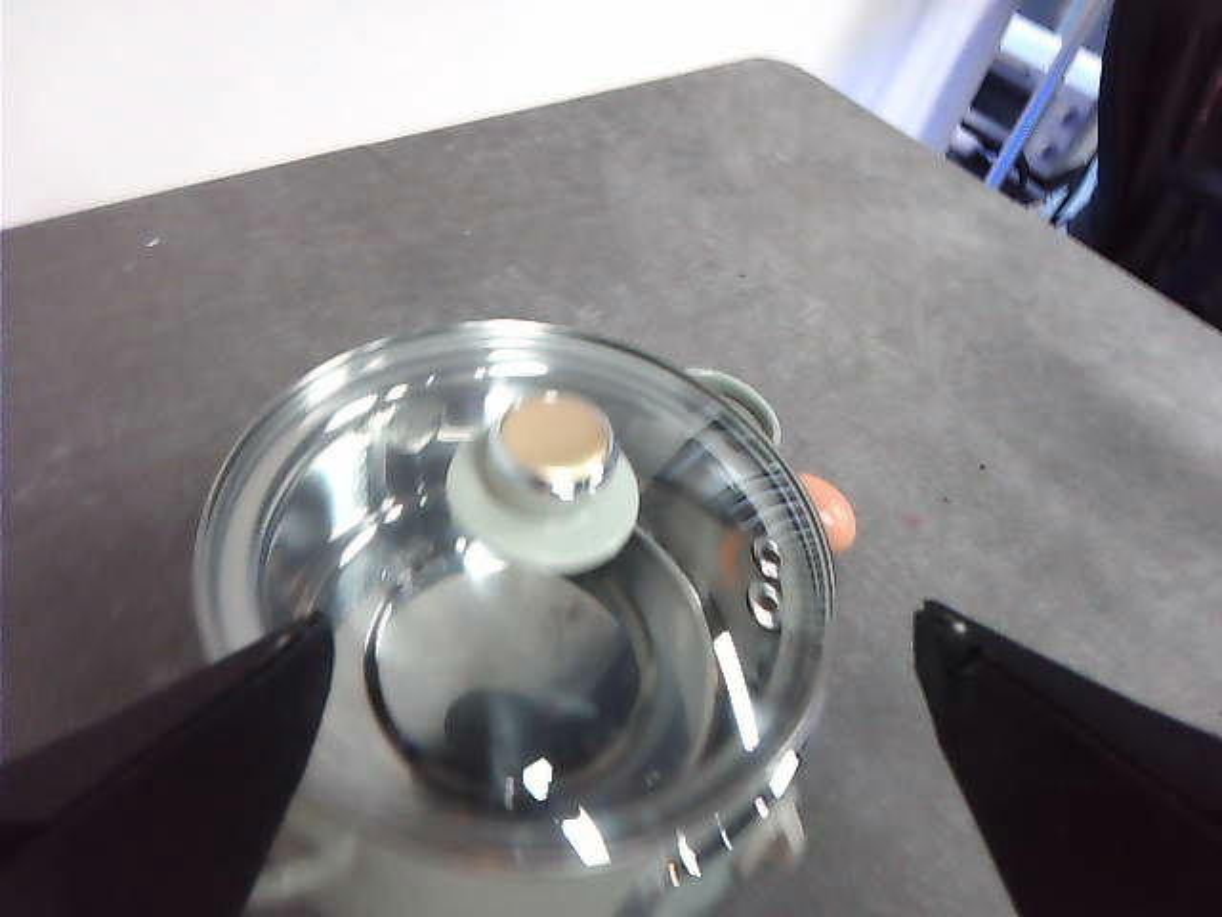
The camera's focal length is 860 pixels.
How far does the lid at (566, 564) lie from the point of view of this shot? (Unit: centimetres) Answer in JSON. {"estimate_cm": 29.8}
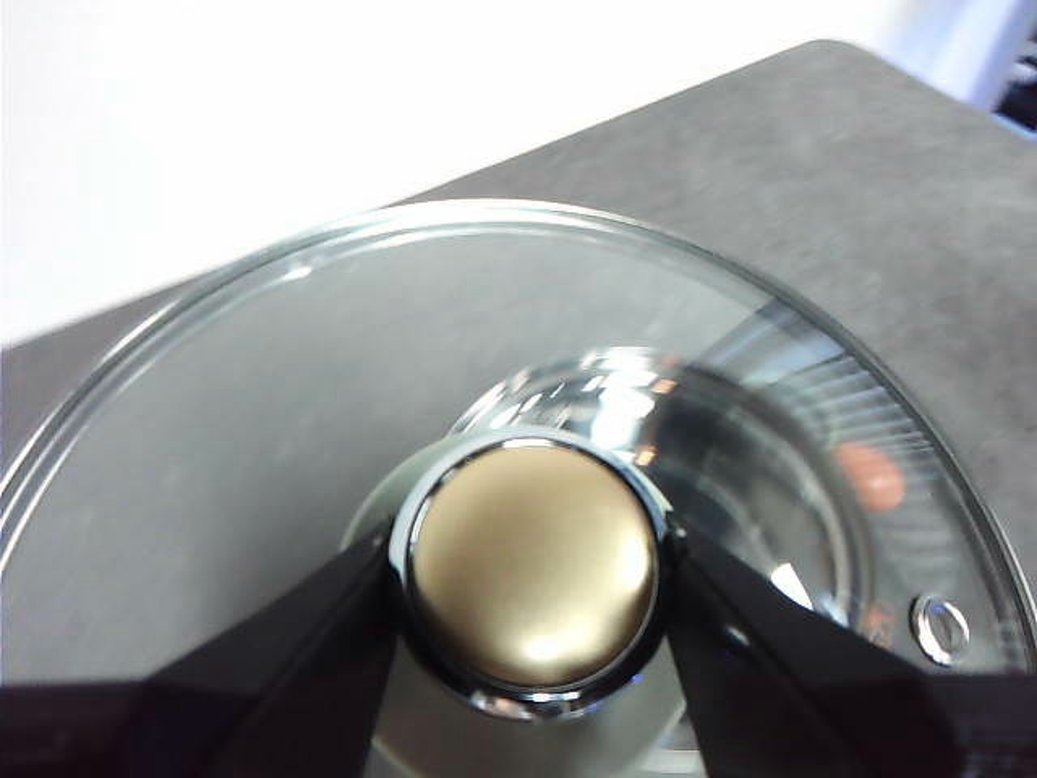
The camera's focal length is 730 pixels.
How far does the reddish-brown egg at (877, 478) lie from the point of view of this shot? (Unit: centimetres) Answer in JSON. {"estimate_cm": 18.8}
